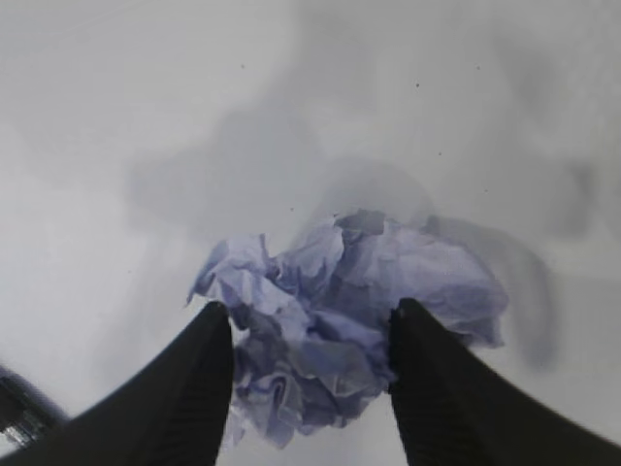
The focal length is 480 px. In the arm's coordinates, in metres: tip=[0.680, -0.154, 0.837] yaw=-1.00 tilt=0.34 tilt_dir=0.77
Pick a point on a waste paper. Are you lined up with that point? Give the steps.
Waste paper: at (343, 316)
Spot straight below the gripper: (308, 315)
Offset right in the image: about 0.010 m
Offset up in the image: about 0.002 m
Image right, in the arm's axes = (cos(yaw), sin(yaw)) = (cos(-1.00), sin(-1.00)) = (0.540, -0.841)
Image up, in the arm's axes = (-sin(yaw), cos(yaw)) = (0.841, 0.540)
Move = offset right * image right + offset up * image up = 0.010 * (0.540, -0.841) + 0.002 * (0.841, 0.540) = (0.007, -0.007) m
Goal = tip + move = (0.680, -0.154) + (0.007, -0.007) = (0.687, -0.161) m
Length of the move = sqrt(0.007^2 + (-0.007)^2) = 0.010 m
Lined up (within 0.02 m)? 0.010 < 0.02, so yes
